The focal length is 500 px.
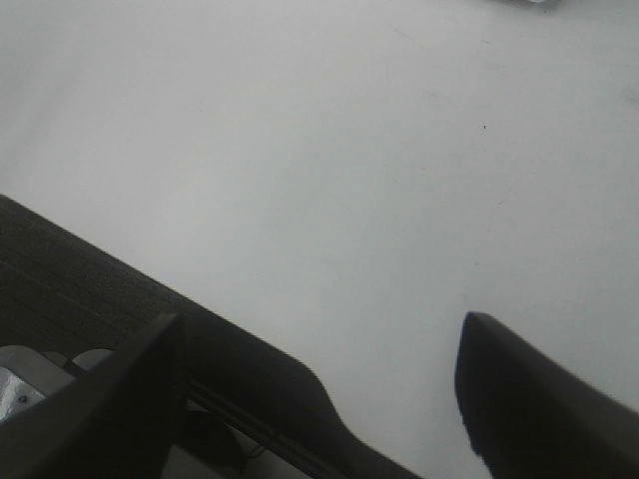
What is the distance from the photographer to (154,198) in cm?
39.4

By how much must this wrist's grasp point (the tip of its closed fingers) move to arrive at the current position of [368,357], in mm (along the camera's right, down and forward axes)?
(32, 60, 212)

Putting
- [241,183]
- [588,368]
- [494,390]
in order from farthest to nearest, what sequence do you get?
[241,183] → [588,368] → [494,390]

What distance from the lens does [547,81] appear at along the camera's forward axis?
0.37 m

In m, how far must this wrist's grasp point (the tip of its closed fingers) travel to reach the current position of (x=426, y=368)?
0.23

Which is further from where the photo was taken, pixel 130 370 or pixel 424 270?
pixel 424 270

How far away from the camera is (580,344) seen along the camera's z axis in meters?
0.31

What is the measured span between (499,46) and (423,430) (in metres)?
0.28

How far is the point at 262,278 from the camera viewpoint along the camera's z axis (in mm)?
360

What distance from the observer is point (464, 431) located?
0.31 metres

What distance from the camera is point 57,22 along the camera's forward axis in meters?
0.46

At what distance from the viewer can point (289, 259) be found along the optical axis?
1.184 feet

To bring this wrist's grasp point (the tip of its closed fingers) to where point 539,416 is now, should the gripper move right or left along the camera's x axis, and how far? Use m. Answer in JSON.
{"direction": "right", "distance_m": 0.036}

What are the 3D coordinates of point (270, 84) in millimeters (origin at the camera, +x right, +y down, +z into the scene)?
(-41, -110, 407)

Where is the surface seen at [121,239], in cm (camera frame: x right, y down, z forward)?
(-15.4, 1.5, 38.8)

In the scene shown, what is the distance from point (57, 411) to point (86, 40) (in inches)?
17.85

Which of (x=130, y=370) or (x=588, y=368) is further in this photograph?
(x=588, y=368)

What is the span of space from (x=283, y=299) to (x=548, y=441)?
28.1 centimetres

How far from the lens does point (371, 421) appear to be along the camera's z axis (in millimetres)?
321

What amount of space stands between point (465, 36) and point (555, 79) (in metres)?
0.07

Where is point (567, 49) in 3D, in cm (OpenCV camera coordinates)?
(18.3, -12.6, 37.3)

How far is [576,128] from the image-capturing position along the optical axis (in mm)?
355

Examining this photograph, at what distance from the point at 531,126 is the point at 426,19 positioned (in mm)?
121

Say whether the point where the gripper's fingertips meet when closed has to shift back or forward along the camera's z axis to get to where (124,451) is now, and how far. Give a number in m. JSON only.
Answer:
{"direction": "back", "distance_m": 0.036}

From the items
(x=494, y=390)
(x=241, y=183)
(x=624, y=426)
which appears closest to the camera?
(x=624, y=426)

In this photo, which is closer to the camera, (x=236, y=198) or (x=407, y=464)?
(x=407, y=464)

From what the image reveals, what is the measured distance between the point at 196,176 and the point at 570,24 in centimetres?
30.7
